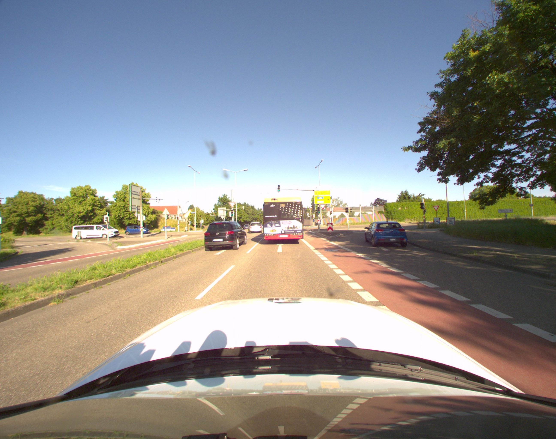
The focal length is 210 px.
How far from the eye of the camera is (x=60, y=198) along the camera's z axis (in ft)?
181

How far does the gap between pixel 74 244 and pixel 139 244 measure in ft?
34.7

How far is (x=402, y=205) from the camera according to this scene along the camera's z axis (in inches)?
2393

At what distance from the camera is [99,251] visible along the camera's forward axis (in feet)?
50.3

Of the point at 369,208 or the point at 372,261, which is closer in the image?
the point at 372,261

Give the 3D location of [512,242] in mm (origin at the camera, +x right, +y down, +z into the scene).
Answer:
(11061, 1132, 9956)

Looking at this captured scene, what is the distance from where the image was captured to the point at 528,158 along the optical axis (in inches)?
389

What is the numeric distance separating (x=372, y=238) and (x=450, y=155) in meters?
5.26

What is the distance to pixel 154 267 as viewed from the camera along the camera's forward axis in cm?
776

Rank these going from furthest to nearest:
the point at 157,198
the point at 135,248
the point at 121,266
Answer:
the point at 157,198 > the point at 135,248 > the point at 121,266

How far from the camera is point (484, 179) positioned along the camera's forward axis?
12540 mm

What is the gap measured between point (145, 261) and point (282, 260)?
5273 millimetres

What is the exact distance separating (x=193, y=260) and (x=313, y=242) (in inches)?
319

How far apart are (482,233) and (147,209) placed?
62549 mm

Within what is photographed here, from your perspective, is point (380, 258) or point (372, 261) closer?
point (372, 261)

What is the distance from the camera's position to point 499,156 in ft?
40.7

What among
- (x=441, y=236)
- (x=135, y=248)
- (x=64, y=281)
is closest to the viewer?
(x=64, y=281)

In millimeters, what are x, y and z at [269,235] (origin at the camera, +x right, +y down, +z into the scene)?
(-751, 1061, 12891)

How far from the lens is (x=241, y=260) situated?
8.22m

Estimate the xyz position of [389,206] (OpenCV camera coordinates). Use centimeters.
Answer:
(3117, -341, 6036)

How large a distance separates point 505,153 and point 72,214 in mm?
71839

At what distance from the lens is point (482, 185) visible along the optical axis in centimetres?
1121
